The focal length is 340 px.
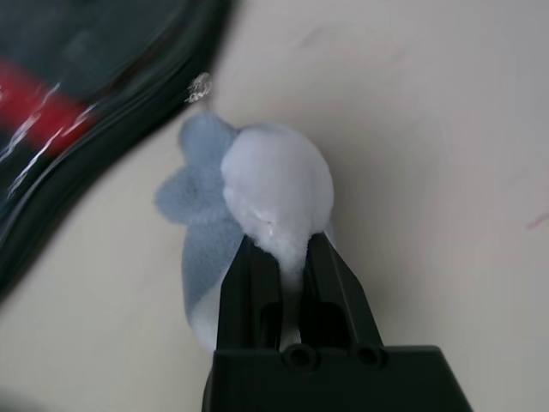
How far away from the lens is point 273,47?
183 mm

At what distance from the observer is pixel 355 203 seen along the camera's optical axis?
19.2 centimetres

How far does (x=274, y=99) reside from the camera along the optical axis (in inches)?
7.31

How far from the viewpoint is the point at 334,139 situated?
19.0 cm

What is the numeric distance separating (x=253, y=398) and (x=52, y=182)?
16.8 cm

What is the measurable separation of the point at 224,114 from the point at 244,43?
0.04 meters

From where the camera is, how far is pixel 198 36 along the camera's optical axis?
0.18 meters

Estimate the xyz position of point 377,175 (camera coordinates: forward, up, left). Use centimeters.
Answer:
(19.3, 1.7, -6.2)

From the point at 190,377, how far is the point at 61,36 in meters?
0.20

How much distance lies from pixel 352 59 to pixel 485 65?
79 millimetres

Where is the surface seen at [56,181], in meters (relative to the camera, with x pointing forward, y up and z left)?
(0.175, 0.013, 0.112)

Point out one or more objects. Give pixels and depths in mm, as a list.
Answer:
- small shiny link (199, 86): 182 mm

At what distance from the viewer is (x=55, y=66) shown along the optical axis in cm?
17.0

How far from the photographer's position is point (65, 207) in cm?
18.1

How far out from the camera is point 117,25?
17.2 cm
